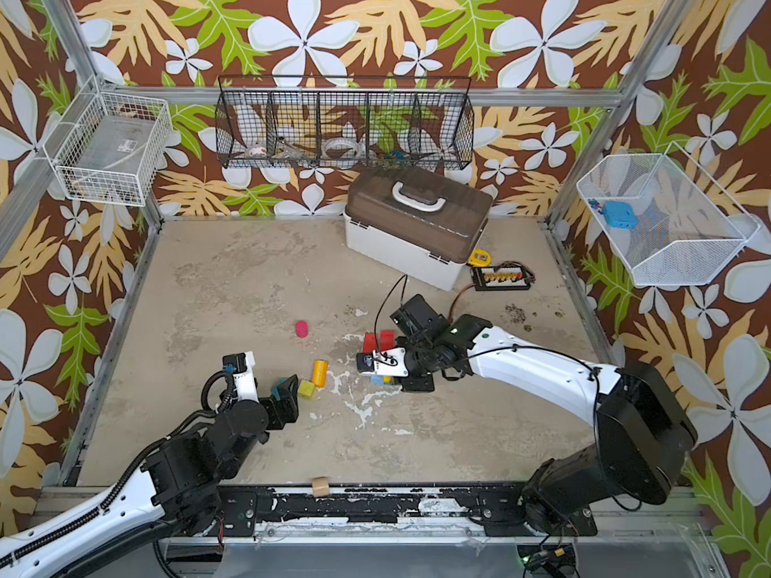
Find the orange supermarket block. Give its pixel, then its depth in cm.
(321, 368), 92.6 cm
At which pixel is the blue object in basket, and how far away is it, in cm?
(619, 214), 87.2 cm
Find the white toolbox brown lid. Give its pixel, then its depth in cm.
(417, 220), 95.9 cm
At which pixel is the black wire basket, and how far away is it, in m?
(272, 122), 0.990 m
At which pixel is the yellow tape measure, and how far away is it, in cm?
(479, 258), 111.2 cm
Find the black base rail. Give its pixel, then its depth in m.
(335, 509), 0.764 m
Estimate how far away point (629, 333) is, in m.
0.945
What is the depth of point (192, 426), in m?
0.625
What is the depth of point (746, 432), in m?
0.671
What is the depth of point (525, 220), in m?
1.261
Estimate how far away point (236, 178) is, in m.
1.163
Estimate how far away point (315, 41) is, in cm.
86.8
